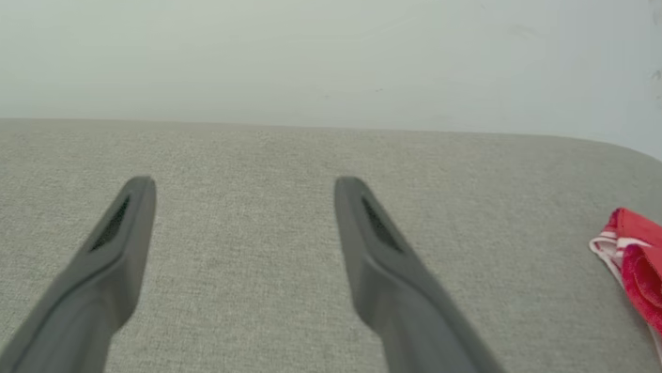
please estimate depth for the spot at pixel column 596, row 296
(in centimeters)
Around 32.8 centimeters.

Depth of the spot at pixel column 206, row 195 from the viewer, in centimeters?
Around 37.0 centimeters.

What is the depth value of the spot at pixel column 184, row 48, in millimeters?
Around 609 millimeters.

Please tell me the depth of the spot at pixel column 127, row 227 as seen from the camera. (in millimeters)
Around 84 millimeters.

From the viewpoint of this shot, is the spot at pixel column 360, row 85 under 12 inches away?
Nope.

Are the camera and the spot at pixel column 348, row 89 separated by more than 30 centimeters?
Yep.

